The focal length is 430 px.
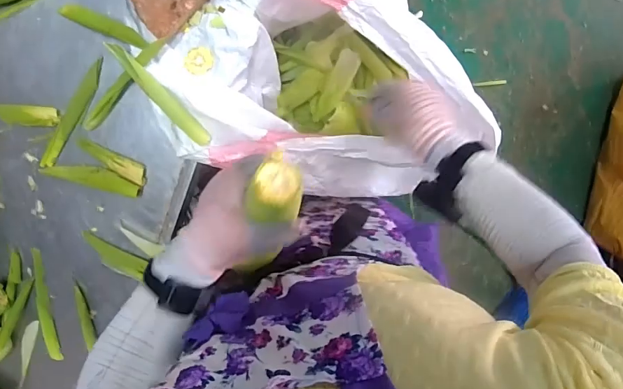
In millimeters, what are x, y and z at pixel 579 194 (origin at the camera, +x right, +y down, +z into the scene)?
(997, 46, 1374)

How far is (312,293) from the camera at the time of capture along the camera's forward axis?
330mm

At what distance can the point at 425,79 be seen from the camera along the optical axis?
0.56 metres

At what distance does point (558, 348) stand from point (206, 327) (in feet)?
0.88

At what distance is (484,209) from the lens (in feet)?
1.49

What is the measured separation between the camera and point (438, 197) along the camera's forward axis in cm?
52.2

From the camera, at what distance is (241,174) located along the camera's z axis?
0.40 m

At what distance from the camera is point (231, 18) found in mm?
529

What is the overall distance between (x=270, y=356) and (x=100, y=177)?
1.329ft

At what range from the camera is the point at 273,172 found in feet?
1.24

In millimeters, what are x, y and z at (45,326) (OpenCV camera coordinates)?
(-445, 251, 617)

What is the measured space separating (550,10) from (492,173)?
1.20 m

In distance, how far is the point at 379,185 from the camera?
0.66m

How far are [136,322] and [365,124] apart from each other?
0.62 m

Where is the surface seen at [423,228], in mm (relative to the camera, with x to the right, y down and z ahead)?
(164, 53, 611)

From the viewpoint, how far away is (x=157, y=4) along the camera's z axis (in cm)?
48.1

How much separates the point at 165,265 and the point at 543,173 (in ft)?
4.49

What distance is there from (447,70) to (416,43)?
60 millimetres
